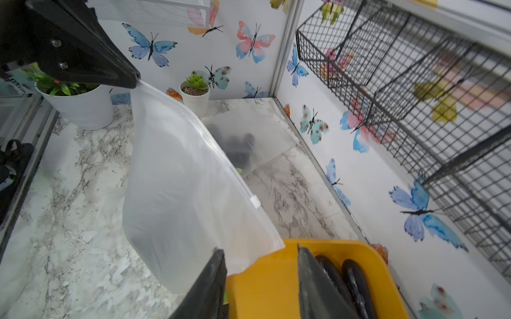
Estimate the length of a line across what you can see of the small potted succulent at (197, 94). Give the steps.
Physical span ≈ 10.1 cm
Opposite edges: (184, 81), (207, 104)
Span in pixels = sqrt((207 - 184)^2 + (104 - 81)^2) = 33 px
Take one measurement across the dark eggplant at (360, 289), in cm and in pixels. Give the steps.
Physical span ≈ 3.8 cm
Opposite edges: (350, 294), (368, 286)
Span in pixels = sqrt((368 - 350)^2 + (294 - 286)^2) = 20 px
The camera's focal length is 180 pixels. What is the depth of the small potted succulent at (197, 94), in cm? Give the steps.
Distance from the camera = focal length * physical span / span in pixels = 180 * 10.1 / 33 = 55.1 cm
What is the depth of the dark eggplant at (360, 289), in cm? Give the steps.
Distance from the camera = focal length * physical span / span in pixels = 180 * 3.8 / 20 = 34.2 cm
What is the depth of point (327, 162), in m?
0.577
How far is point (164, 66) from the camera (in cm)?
60.7
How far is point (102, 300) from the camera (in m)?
0.301
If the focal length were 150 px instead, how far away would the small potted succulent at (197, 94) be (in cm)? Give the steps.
Distance from the camera = focal length * physical span / span in pixels = 150 * 10.1 / 33 = 45.9 cm
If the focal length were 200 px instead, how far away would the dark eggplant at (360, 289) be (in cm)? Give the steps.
Distance from the camera = focal length * physical span / span in pixels = 200 * 3.8 / 20 = 38.0 cm
